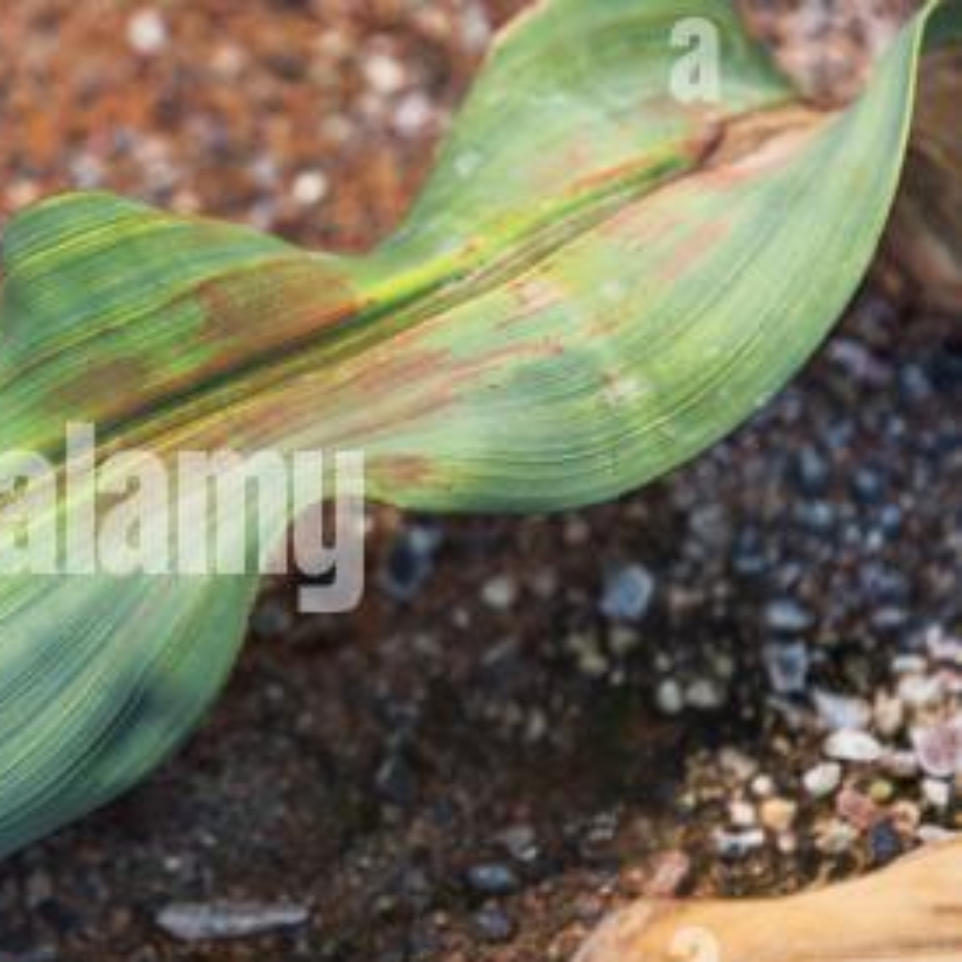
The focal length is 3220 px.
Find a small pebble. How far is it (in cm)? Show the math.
Position in the image: (229, 918)
Edge pixels: (159, 921), (309, 914)
Apparent size = √((309 - 159)² + (921 - 914)²) = 150 px
Physical size ≈ 2.1 cm
Depth = focal length × physical size / apparent size = 3220 × 2.1 / 150 = 45.1 cm
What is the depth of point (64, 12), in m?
0.475
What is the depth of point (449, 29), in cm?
47.3
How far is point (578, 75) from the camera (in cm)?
43.1
